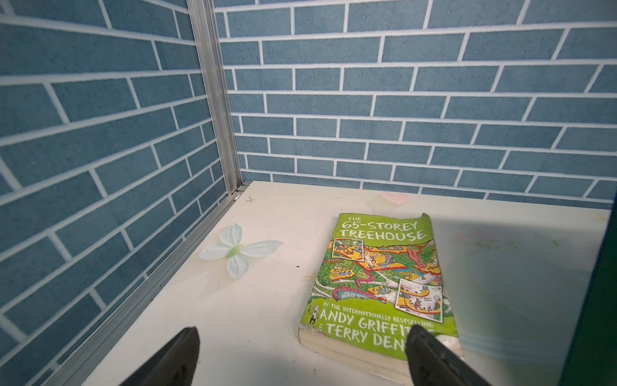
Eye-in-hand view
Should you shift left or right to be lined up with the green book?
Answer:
right
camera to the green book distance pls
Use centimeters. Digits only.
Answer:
21.9
